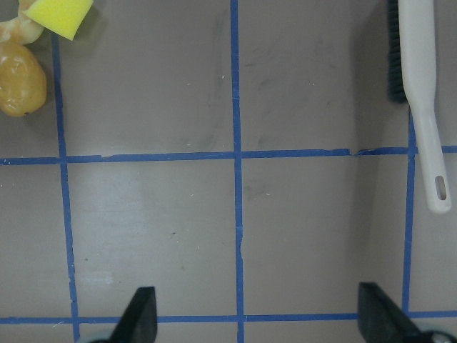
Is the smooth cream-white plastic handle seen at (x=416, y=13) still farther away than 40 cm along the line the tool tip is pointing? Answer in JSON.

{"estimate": false}

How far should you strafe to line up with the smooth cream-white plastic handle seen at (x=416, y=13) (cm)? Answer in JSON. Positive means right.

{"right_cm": 20.5}

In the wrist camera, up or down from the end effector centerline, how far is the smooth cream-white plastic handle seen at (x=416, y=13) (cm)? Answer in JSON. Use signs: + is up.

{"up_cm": 21.9}

